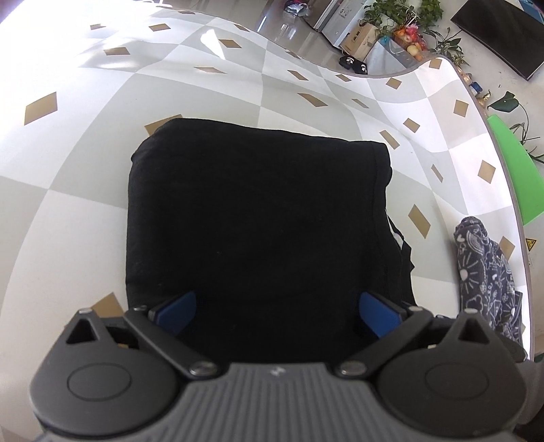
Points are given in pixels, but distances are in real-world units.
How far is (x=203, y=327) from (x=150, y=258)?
0.051 meters

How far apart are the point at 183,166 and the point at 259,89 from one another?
0.734ft

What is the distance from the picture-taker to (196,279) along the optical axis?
14.5 centimetres

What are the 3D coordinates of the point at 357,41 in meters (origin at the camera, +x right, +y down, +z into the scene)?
(0.663, -1.611, 1.583)

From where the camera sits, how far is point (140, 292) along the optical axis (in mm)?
128

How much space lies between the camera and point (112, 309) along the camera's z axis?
0.418 feet

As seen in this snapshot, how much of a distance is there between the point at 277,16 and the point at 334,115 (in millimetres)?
3061

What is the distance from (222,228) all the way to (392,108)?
689 mm

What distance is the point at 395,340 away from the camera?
0.071 m

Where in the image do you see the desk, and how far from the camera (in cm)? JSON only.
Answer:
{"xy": [85, 177], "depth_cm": 15.7}

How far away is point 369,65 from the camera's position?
1603 millimetres

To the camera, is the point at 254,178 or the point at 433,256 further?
the point at 433,256

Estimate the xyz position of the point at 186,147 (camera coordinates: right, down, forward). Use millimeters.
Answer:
(-64, -62, 163)

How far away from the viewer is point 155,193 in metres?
0.146

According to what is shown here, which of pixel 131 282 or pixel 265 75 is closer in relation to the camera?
pixel 131 282

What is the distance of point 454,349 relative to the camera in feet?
0.188

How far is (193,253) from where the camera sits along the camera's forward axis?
0.487ft
